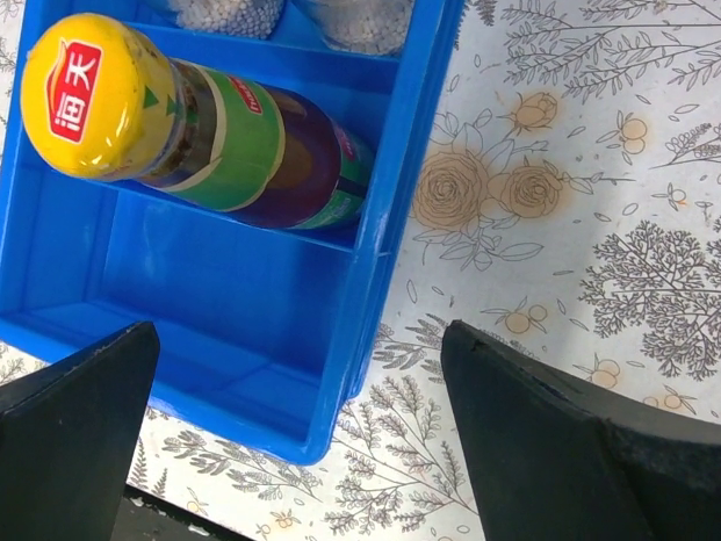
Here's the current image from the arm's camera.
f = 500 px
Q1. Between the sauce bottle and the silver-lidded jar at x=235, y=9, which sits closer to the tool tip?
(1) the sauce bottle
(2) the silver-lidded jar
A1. 1

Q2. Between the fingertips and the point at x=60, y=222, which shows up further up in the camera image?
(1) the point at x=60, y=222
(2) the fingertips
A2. 1

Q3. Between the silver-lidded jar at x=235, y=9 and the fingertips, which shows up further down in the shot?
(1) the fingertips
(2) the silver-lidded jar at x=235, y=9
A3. 1

